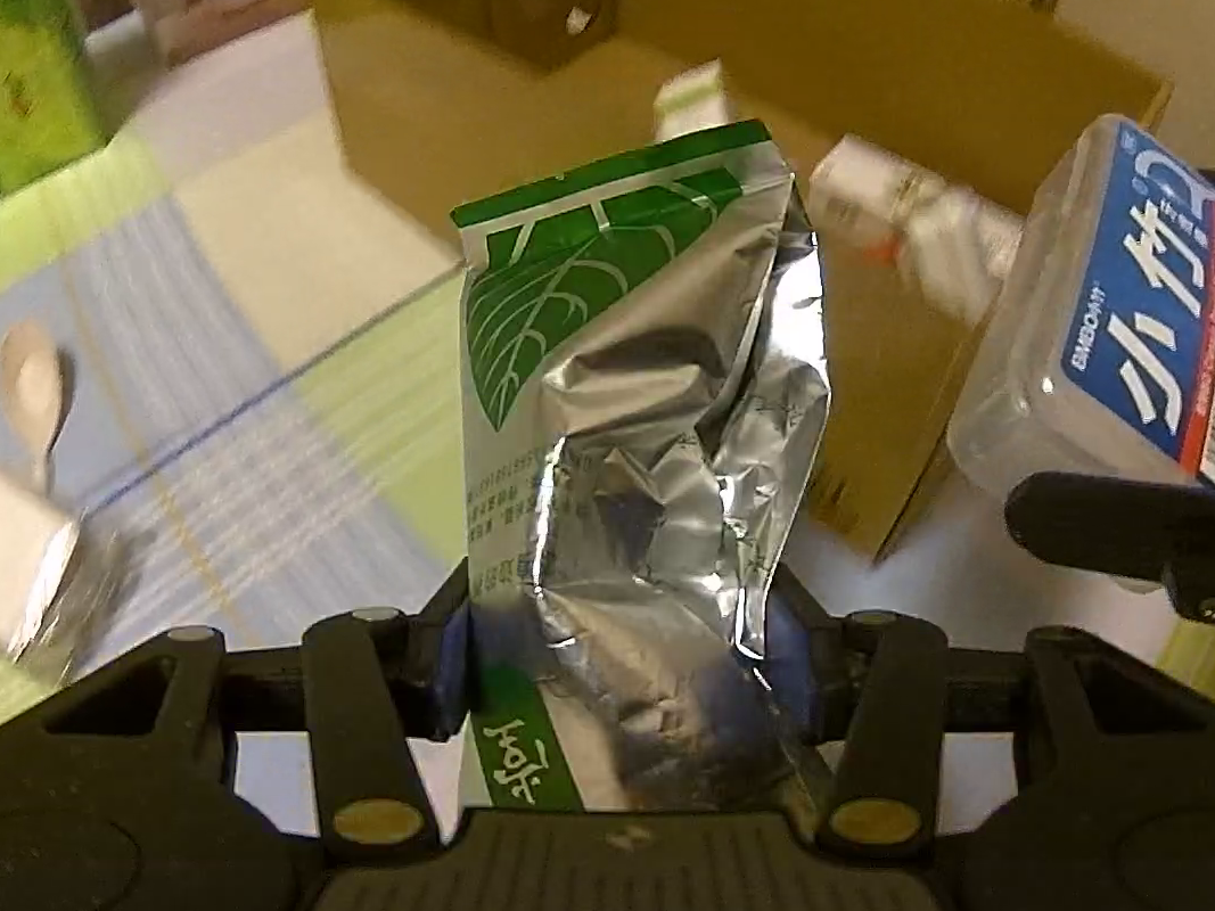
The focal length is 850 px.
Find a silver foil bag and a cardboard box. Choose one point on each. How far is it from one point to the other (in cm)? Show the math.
Silver foil bag: pixel (641, 303), depth ≈ 14.1 cm
Cardboard box: pixel (951, 76), depth ≈ 38.3 cm
Offset in the image plane ≈ 20.7 cm
Depth offset = 38.3 - 14.1 = 24.2 cm
Distance = sqrt(offset in the image plane^2 + depth offset^2) = sqrt(20.7^2 + 24.2^2) = 31.8 cm
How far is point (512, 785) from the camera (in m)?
0.113
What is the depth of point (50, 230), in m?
0.407
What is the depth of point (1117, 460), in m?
0.116
